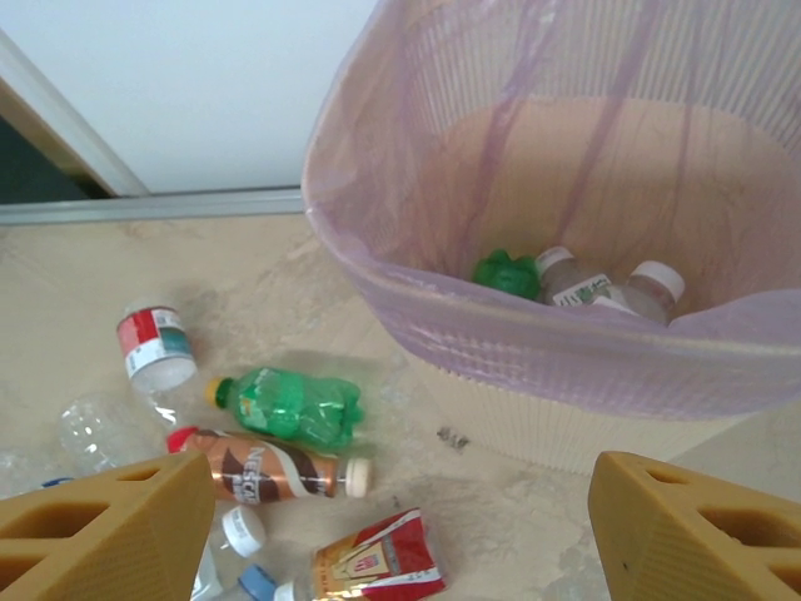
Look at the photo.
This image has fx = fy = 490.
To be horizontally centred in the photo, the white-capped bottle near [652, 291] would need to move left.
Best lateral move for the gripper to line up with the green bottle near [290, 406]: left.
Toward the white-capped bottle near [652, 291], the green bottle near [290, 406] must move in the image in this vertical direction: up.
